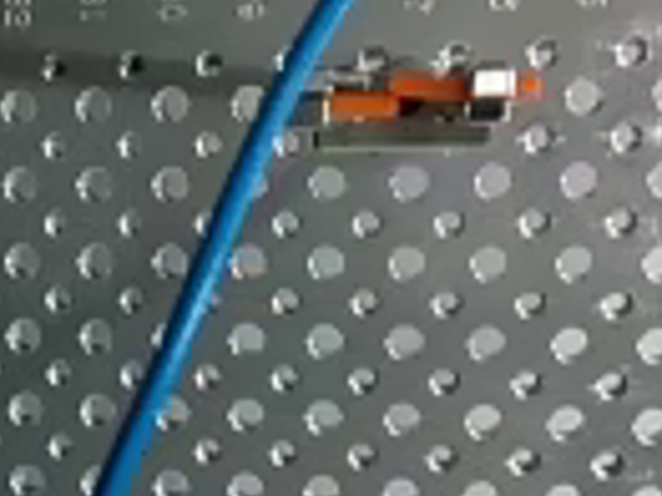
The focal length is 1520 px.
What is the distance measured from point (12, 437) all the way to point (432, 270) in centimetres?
11.9

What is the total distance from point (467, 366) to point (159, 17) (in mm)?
117

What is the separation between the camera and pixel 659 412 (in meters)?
0.39

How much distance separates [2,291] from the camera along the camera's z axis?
0.40 meters

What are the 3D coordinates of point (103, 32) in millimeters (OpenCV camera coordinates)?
(-58, -55, 390)

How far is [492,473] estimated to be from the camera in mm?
395

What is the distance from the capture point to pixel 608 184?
1.271ft

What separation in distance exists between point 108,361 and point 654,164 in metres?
0.14

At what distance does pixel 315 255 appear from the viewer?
394 millimetres

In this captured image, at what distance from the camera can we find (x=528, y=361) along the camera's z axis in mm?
392

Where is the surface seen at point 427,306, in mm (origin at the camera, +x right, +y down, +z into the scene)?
(24, 15, 392)

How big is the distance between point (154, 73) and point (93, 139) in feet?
0.07

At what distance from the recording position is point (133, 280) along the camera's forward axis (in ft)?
1.30

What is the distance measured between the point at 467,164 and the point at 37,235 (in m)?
0.11

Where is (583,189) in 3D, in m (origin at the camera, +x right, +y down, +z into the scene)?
(0.060, -0.013, 0.390)

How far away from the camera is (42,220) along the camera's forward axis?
0.40 meters

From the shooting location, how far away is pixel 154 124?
0.39 metres

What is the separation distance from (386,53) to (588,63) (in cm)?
4.7
